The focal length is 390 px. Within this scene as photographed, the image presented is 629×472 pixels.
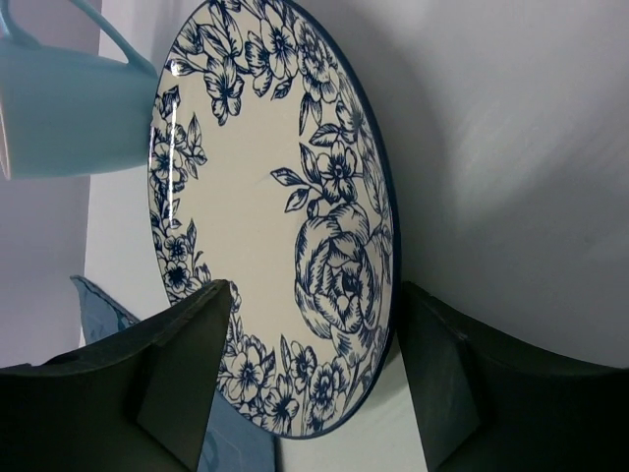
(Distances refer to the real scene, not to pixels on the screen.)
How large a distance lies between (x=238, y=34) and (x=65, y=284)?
659 mm

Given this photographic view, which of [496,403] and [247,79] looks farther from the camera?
[247,79]

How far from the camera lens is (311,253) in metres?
0.178

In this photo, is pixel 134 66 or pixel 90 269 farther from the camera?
pixel 90 269

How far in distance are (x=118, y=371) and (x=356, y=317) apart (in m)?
0.105

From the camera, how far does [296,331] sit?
196 mm

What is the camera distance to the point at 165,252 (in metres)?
0.278

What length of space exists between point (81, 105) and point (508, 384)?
0.844 feet

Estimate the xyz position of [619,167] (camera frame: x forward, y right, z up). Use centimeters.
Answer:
(9.7, 7.8, 1.7)

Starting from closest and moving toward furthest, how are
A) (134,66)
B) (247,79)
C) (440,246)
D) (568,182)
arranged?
(568,182), (440,246), (247,79), (134,66)

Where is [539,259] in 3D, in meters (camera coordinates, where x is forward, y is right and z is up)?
(0.115, 0.068, -0.007)

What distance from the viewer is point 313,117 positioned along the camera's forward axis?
16.5 cm

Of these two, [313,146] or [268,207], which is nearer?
[313,146]

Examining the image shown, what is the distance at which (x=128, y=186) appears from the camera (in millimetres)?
392

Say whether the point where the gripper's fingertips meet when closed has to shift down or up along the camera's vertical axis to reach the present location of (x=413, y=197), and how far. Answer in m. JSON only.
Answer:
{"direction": "up", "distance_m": 0.035}

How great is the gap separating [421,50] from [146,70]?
0.653ft

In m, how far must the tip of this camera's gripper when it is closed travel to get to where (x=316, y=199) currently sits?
0.042

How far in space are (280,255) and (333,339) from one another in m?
0.052

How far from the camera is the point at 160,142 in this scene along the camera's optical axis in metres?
0.260

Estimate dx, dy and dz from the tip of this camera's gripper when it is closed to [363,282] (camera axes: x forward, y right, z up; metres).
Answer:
(0.004, 0.020, 0.002)

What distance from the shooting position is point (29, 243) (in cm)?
57.2

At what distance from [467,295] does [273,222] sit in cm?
10.3

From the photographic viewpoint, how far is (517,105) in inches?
4.44

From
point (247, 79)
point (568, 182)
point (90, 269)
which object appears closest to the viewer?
point (568, 182)

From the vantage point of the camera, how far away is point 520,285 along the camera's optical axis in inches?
4.71

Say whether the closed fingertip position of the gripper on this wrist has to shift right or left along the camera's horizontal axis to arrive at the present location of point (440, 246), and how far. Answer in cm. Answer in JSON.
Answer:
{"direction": "right", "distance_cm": 4.6}

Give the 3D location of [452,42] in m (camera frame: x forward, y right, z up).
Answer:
(0.125, 0.046, 0.062)
